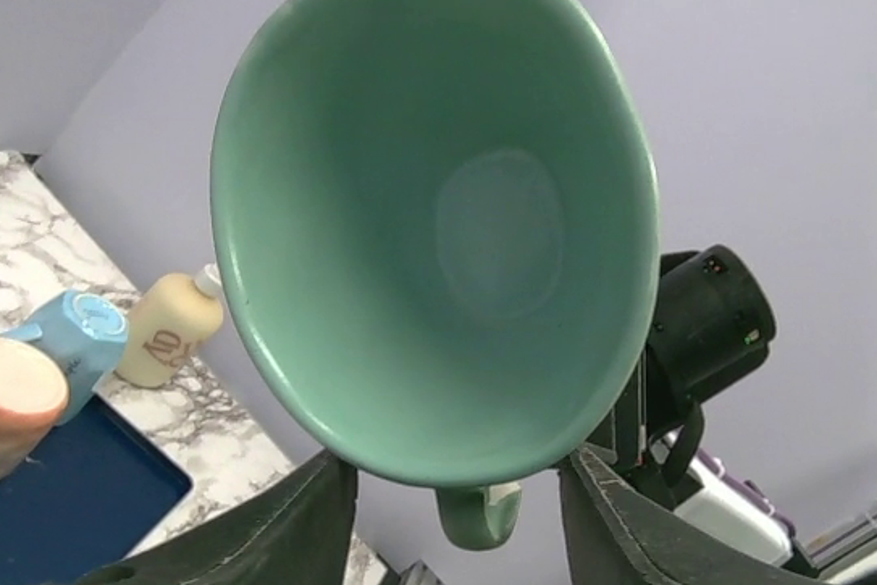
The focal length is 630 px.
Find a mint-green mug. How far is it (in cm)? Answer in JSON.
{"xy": [435, 176], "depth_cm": 14.6}
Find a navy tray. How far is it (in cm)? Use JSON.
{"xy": [97, 483], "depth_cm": 57.3}
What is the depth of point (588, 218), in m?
0.124
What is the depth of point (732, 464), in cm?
77.9
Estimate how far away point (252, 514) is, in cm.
9.9
